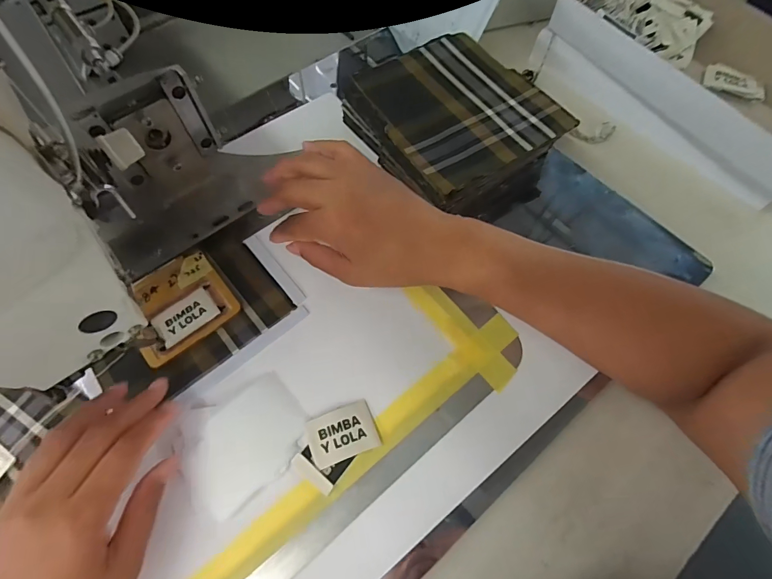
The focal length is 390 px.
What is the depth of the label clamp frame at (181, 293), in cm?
32.7
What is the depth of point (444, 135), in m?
0.36
